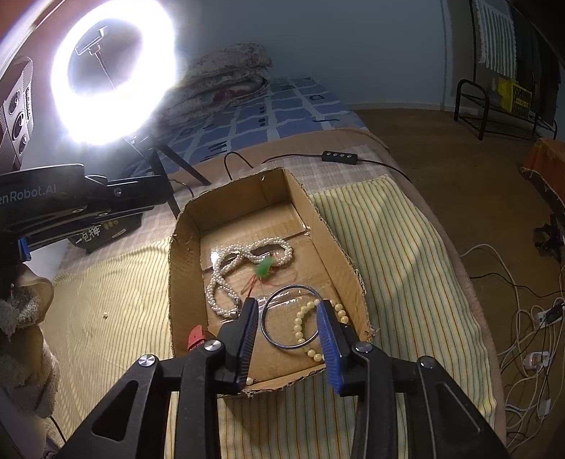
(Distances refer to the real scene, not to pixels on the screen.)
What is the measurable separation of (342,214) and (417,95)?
1802 millimetres

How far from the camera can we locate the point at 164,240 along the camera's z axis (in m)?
0.360

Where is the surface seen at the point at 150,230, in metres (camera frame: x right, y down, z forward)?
(-0.276, -0.003, 0.407)

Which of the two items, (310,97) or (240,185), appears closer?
(240,185)

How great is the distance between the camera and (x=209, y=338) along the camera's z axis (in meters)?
0.181

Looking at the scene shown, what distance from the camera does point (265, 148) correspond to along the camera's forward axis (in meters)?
0.510

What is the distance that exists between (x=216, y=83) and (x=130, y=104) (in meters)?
0.778

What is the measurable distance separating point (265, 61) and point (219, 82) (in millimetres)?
237

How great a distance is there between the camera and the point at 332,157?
0.405 metres

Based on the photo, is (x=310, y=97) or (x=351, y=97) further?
(x=351, y=97)

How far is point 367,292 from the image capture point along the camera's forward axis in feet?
0.733

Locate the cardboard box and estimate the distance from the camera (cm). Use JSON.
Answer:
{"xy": [323, 247], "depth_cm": 24.3}

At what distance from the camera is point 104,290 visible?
1.061 feet

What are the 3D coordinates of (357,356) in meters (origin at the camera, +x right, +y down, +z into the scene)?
(0.028, 0.047, 0.069)

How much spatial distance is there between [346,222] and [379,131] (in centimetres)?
117.7

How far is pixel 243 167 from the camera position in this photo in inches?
18.41

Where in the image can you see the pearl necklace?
[229, 265]

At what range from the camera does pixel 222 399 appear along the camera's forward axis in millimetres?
177

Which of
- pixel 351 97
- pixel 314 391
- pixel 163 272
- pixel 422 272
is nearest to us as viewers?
pixel 314 391
